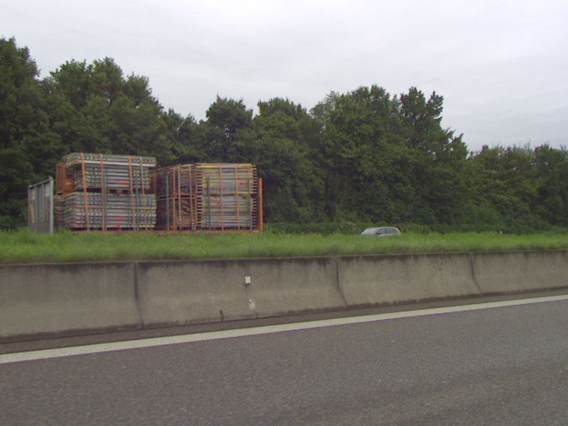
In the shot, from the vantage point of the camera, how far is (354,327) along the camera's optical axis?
7192 millimetres

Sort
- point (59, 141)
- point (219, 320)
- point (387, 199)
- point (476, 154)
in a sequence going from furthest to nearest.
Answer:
point (476, 154)
point (387, 199)
point (59, 141)
point (219, 320)

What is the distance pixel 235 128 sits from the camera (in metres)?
49.2

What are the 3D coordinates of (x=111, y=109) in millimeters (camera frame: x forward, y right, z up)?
(39043, -12698, 7422)

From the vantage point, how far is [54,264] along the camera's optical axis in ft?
20.2

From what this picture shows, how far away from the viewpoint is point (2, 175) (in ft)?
44.8

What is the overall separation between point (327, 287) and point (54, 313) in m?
4.39

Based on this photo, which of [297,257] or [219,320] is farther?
[297,257]

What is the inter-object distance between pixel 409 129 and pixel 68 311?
190 ft

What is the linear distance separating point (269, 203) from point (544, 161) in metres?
67.7

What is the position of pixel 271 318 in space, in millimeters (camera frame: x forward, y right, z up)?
(7943, -194, -1459)

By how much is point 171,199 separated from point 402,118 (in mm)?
52603

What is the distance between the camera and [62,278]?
244 inches

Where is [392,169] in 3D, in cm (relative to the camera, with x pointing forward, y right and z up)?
(5566, 1022, 411)

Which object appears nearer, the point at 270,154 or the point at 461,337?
the point at 461,337

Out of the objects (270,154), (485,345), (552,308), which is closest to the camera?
(485,345)

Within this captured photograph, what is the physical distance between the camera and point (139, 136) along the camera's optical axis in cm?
3953

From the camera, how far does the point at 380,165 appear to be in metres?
55.0

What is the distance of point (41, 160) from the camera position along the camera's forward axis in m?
13.9

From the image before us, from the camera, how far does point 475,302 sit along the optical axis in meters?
9.72

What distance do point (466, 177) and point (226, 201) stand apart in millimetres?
48382

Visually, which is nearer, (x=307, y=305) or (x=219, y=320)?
(x=219, y=320)

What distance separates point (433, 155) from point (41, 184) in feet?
182
